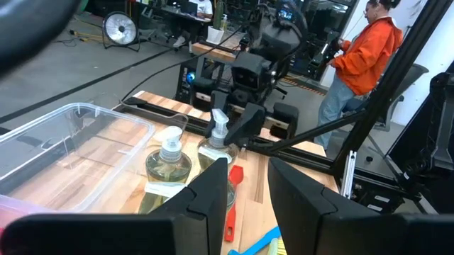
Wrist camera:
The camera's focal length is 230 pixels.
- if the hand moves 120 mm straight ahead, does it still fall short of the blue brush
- yes
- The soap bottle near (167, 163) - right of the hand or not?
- no
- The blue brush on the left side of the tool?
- no
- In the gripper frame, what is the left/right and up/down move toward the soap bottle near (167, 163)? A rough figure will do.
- left by 90 mm, down by 88 mm
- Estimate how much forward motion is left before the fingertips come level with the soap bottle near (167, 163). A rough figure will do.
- ~170 mm
